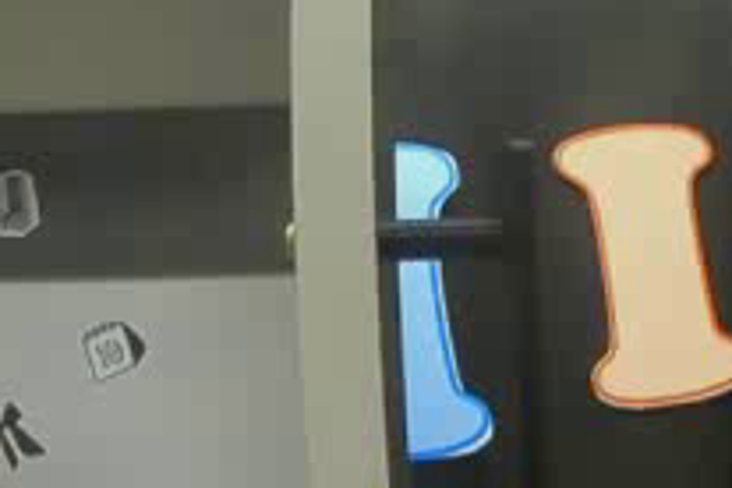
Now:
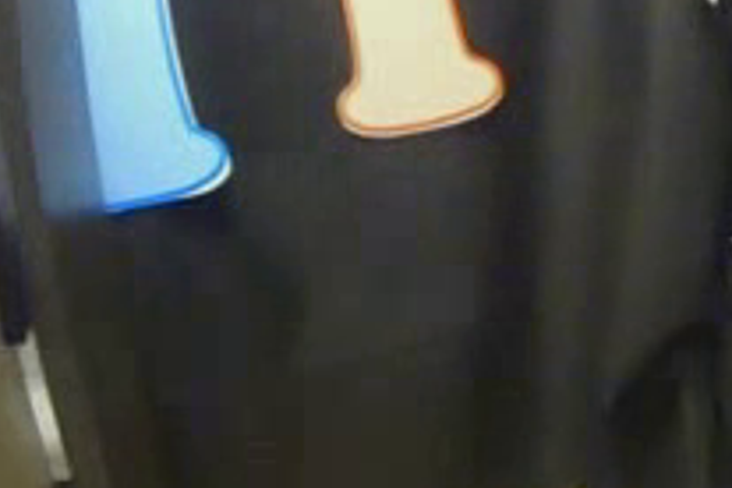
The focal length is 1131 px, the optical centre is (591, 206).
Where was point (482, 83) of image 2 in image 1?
[730, 360]
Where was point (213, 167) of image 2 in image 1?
[477, 430]
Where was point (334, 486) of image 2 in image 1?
out of view
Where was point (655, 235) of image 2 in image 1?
out of view
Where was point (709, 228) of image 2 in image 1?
out of view
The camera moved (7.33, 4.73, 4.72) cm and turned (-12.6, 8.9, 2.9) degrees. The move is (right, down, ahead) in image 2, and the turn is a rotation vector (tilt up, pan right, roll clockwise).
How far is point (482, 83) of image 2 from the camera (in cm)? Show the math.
Same point in image 1: (730, 360)
Lens distortion: too large to triangulate
Depth by eye: about 110.7 cm
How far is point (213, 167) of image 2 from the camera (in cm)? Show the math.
Same point in image 1: (477, 430)
Lens distortion: too large to triangulate
Depth by eye: about 87.7 cm
